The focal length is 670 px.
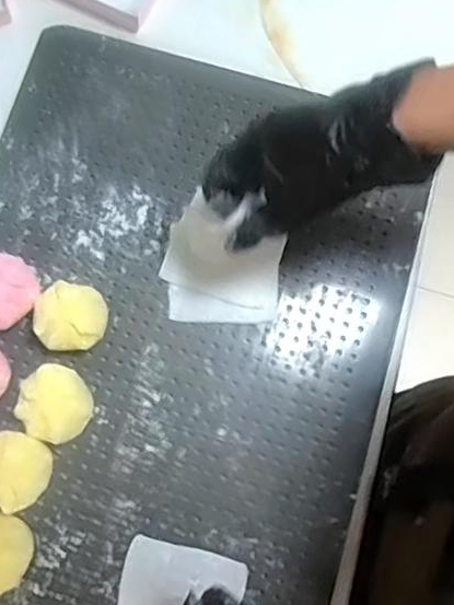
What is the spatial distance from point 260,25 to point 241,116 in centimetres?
10.0

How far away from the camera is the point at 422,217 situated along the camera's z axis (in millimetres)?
629

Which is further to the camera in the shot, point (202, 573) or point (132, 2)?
point (132, 2)

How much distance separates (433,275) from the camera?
5.277 ft

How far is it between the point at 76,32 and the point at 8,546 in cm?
46.9

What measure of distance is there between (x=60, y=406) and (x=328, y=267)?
268 millimetres

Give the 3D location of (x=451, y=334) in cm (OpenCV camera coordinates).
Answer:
(47.9, 6.7, 149.4)

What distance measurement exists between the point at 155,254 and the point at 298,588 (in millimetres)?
308

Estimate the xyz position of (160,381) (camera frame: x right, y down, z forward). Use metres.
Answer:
(-0.059, 0.069, 0.586)

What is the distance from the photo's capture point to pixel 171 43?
63.6cm

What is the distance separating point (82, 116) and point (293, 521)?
411 mm

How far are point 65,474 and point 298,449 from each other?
0.201m

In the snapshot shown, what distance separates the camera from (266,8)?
66.2cm

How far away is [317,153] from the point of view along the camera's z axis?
44.0cm

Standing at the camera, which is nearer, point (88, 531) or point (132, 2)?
point (88, 531)

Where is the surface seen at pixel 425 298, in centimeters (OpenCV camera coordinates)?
(42.3, -1.1, 148.7)

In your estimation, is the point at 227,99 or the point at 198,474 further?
the point at 227,99

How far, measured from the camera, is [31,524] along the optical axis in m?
0.555

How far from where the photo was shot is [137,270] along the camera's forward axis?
599mm

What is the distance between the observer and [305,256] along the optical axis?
616mm

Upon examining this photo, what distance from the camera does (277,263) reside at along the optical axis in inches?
23.14
